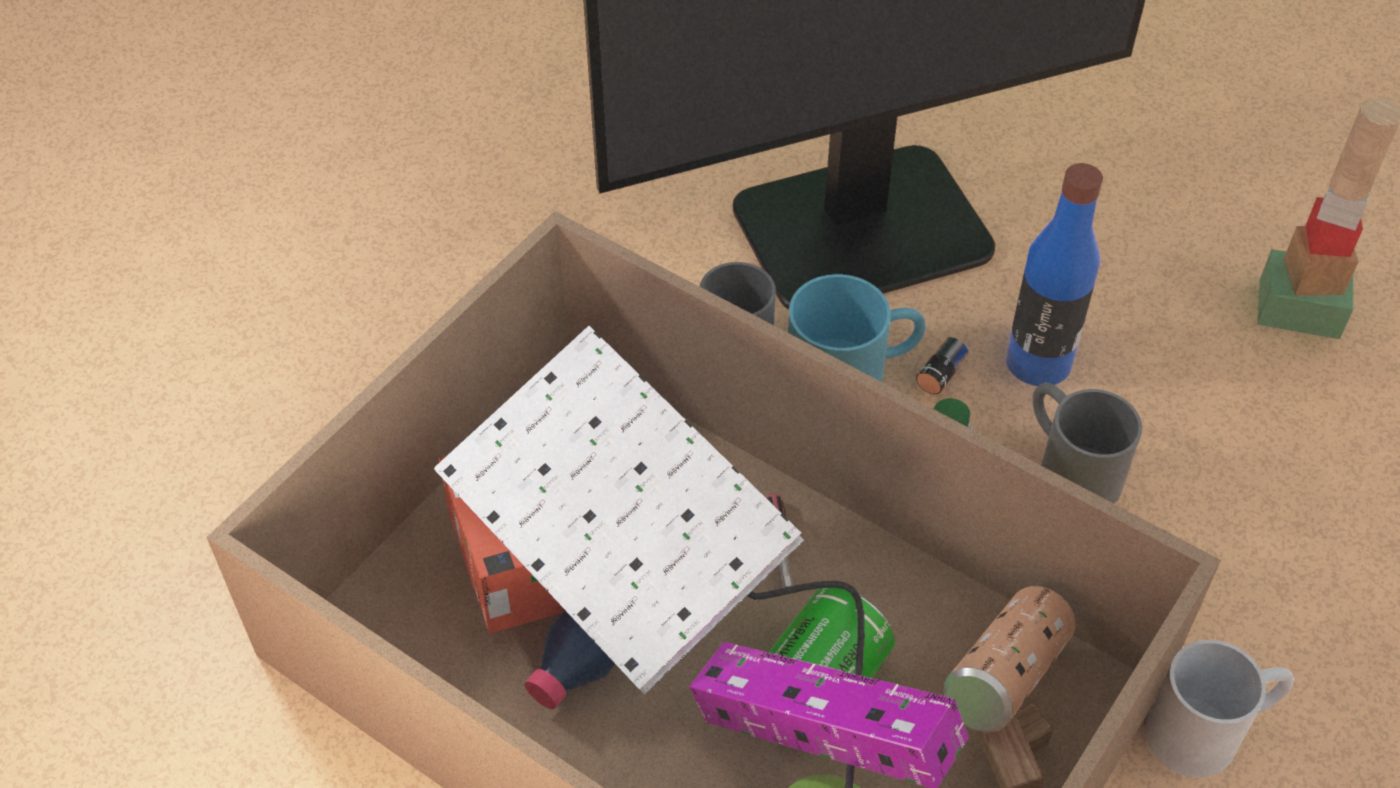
Find the depth of the surface at 1394,89. Give it in feet. Return JSON.
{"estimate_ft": 6}
So is the surface at 857,525 further from the camera than 2 feet, would you say? Return JSON.
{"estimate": true}
Would you say the monitor at 840,86 lies more than 2 feet from where the camera is? Return JSON.
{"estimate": true}
